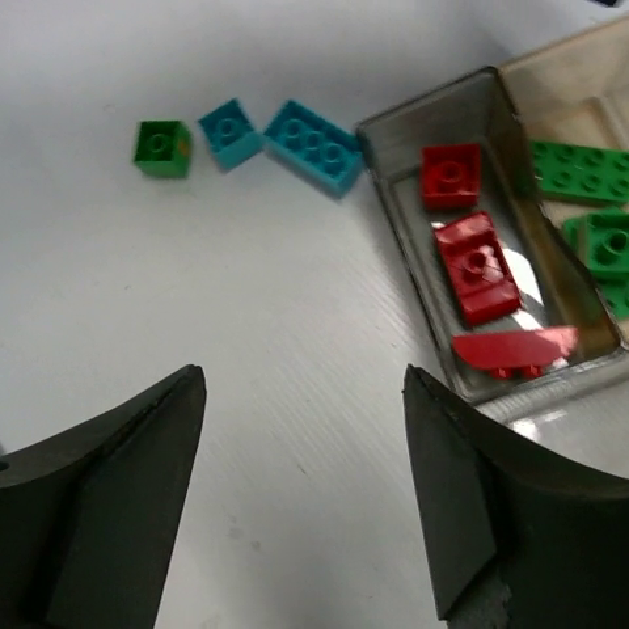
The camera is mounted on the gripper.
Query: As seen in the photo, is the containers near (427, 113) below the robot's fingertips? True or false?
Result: False.
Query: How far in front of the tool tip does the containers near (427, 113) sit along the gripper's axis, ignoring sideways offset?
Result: Roughly 0.184 metres.
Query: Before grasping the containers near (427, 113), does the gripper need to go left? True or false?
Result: False.
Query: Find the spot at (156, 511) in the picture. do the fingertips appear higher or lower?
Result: Higher.
